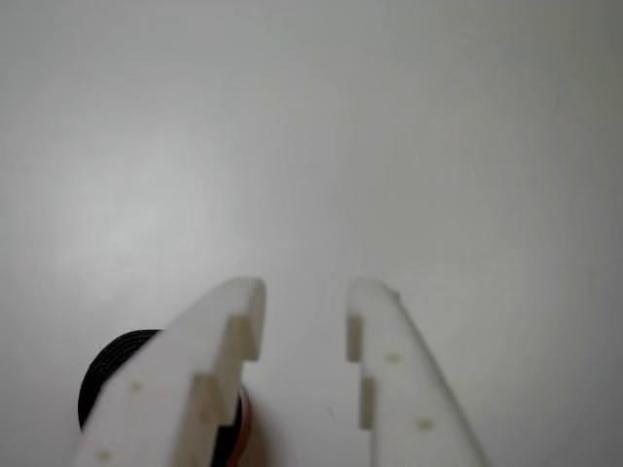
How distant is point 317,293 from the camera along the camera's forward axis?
0.779 feet

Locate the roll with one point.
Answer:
[106, 366]
